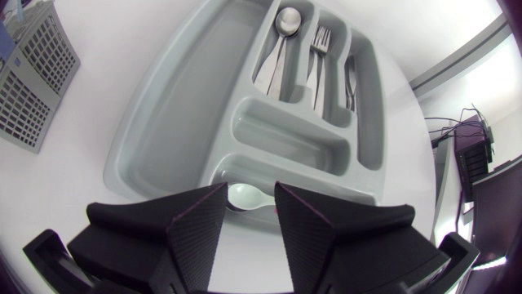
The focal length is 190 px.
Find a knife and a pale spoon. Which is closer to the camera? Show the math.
Knife: at (351, 73), depth ≈ 28.4 cm
Pale spoon: at (237, 194), depth ≈ 16.4 cm
Compare the depths: 16.4 < 28.4
Answer: pale spoon
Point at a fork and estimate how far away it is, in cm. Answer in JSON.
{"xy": [320, 49], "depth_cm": 27.1}
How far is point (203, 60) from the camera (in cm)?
21.0
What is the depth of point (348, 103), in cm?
25.2
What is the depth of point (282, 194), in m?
0.092
